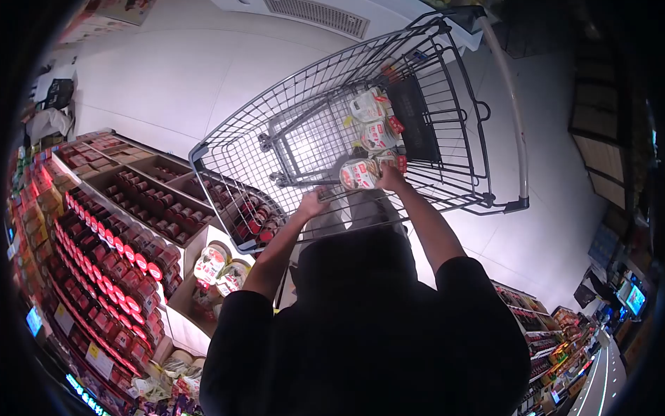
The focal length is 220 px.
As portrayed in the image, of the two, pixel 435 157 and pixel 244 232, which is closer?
pixel 435 157

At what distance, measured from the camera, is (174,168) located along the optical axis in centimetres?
112.3

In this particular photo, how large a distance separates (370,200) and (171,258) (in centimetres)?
70.4

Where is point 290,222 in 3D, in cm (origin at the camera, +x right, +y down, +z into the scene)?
(-10.9, 3.7, 56.0)

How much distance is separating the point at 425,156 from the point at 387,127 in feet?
0.539

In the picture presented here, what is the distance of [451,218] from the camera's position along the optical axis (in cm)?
169.3

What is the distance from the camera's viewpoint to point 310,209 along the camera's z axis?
2.012ft

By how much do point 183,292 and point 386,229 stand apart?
2.505 feet

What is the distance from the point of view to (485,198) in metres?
0.451

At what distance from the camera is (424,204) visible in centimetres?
47.4

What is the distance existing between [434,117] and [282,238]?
501 millimetres

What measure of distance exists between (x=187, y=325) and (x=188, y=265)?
0.231 m

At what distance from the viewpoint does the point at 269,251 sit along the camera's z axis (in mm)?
470

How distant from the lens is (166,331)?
561mm

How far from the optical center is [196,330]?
0.543 meters

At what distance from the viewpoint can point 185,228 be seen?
2.617ft

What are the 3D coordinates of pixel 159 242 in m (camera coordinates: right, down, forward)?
(-0.602, 0.111, 0.567)

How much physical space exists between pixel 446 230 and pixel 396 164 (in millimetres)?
383

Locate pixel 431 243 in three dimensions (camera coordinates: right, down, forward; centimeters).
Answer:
(19.0, 6.6, 38.5)
